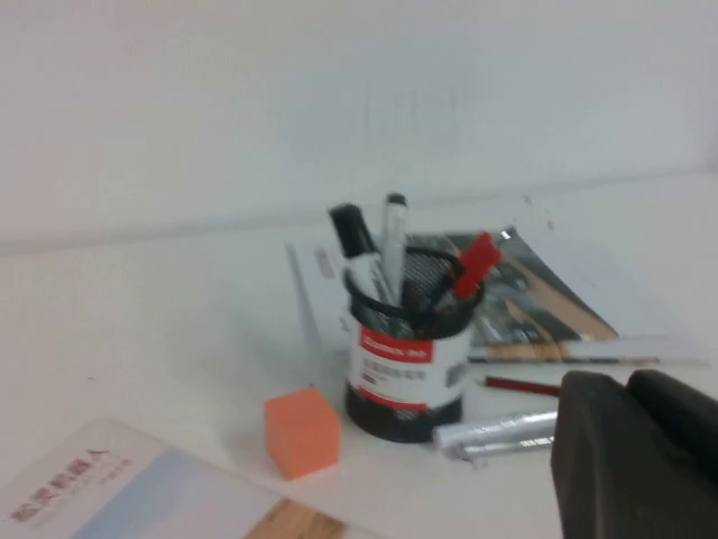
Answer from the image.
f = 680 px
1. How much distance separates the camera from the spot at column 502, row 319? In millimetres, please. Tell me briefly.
About 606 mm from the camera.
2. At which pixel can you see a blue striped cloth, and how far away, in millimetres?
This image doesn't seem to have a blue striped cloth in it.
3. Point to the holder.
column 404, row 364
